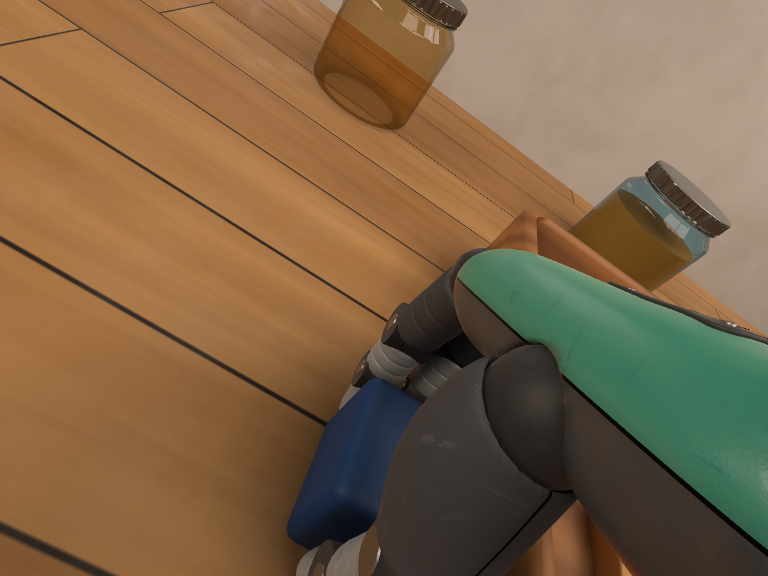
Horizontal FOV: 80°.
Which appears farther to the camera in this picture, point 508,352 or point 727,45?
point 727,45

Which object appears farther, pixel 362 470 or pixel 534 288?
pixel 362 470

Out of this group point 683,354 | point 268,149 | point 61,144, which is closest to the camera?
point 683,354

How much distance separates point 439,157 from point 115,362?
41.3 cm

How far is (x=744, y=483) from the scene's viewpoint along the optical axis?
0.191 ft

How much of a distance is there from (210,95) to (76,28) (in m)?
0.093

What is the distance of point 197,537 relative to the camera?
0.169 meters

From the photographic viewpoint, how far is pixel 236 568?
6.68 inches

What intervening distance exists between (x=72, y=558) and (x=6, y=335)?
8.8 cm

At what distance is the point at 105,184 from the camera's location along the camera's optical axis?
248mm

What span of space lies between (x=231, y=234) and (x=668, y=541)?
25.7cm

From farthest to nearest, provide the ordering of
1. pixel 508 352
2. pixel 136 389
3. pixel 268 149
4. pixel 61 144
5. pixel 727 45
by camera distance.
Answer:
pixel 727 45
pixel 268 149
pixel 61 144
pixel 136 389
pixel 508 352

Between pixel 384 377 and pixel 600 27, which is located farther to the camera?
pixel 600 27

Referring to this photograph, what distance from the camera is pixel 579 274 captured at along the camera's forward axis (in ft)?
0.374

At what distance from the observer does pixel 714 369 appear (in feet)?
0.231

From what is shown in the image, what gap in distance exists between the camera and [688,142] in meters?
2.541

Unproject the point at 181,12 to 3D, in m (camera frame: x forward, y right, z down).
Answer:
(0.414, -0.183, -0.249)

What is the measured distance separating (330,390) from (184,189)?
151 millimetres

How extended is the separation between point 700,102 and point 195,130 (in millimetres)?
2901

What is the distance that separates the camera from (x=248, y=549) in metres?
0.176

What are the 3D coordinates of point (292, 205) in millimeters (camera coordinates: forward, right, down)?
(323, -65, -58)

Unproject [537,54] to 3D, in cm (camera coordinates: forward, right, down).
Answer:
(245.5, 82.5, -125.5)

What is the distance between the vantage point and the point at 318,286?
286mm
